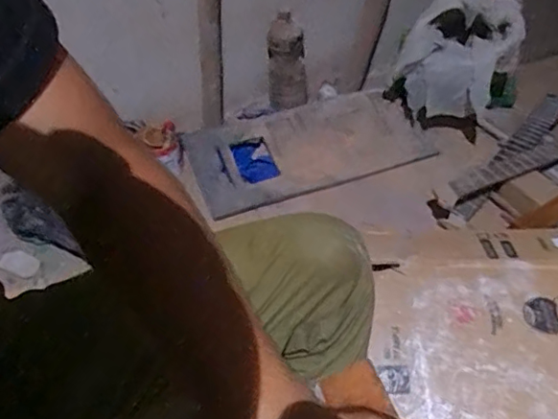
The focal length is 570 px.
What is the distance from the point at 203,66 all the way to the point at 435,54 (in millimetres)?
568

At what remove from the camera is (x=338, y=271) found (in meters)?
0.549

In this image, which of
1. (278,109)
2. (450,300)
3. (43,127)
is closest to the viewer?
(43,127)

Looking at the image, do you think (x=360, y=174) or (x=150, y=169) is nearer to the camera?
(x=150, y=169)

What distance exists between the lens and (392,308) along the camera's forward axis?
69.3cm

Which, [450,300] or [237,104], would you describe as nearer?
[450,300]

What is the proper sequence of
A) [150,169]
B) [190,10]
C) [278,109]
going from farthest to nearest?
[278,109], [190,10], [150,169]

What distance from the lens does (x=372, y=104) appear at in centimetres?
152.2

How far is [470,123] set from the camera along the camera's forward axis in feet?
4.789

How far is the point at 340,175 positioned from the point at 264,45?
0.388 meters

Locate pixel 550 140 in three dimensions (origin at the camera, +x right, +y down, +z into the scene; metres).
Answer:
(0.687, -0.175, 1.417)

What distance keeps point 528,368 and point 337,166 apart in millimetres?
840

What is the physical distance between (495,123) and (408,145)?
0.245m

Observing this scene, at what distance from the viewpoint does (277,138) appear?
1461 mm

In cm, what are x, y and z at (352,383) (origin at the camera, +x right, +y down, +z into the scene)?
(4.5, 10.6, 34.6)

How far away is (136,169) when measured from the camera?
367 mm

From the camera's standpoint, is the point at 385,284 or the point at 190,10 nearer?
the point at 385,284

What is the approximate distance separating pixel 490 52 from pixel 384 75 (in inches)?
11.00

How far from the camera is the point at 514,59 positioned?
135.1 cm

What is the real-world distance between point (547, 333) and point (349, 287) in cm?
26.9

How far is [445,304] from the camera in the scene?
689mm

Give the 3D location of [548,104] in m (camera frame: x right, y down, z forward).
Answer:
(0.704, -0.273, 1.462)

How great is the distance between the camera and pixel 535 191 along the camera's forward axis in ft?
4.187
